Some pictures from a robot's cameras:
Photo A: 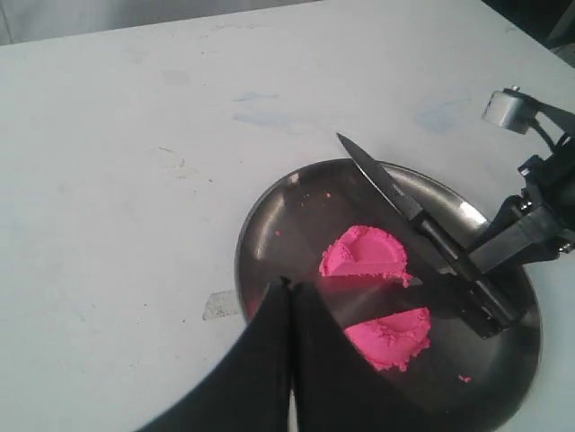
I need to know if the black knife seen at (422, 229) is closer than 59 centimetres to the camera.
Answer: Yes.
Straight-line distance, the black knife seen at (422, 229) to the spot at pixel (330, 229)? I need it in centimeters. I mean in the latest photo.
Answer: 8.4
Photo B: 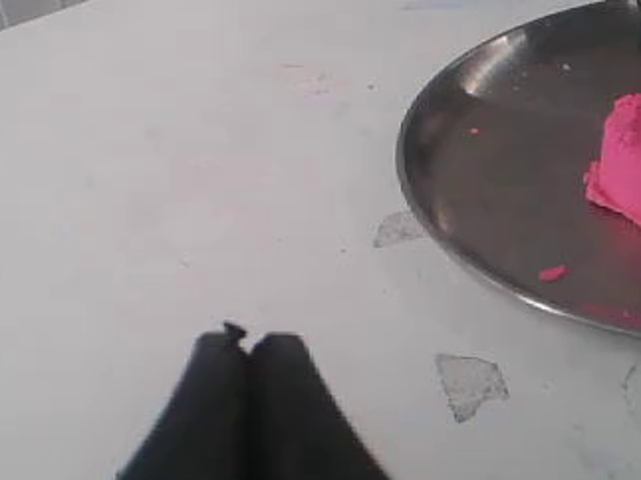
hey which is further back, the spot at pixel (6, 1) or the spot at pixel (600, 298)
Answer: spot at pixel (6, 1)
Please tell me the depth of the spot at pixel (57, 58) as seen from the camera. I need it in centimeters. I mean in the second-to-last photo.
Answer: 51.8
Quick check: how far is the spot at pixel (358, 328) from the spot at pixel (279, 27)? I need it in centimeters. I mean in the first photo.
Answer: 45.8
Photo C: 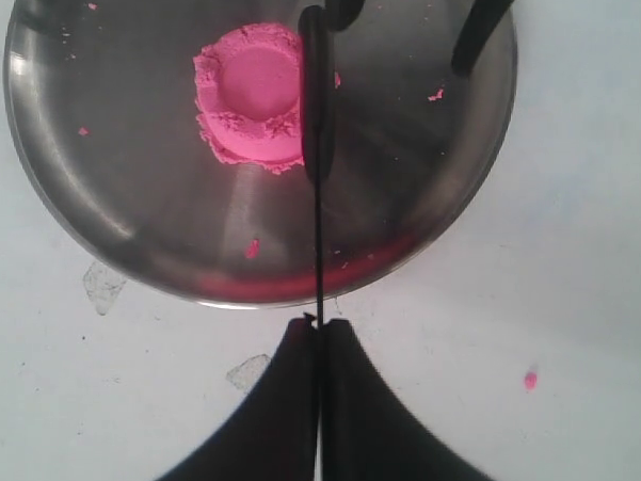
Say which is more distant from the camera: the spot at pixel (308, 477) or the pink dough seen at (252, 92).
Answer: pink dough seen at (252, 92)
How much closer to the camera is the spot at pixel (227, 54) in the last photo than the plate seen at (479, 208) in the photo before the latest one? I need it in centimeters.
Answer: 17.0
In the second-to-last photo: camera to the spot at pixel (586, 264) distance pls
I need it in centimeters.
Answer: 38.3
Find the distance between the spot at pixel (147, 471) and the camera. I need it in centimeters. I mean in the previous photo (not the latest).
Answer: 8.6
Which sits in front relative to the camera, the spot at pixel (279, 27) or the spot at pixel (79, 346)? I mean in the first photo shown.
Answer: spot at pixel (79, 346)
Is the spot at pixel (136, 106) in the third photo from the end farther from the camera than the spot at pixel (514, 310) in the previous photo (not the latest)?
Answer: Yes.
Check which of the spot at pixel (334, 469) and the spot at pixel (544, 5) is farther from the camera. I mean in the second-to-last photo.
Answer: spot at pixel (544, 5)
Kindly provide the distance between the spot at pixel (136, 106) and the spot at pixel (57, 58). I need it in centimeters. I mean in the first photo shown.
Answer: 12.7
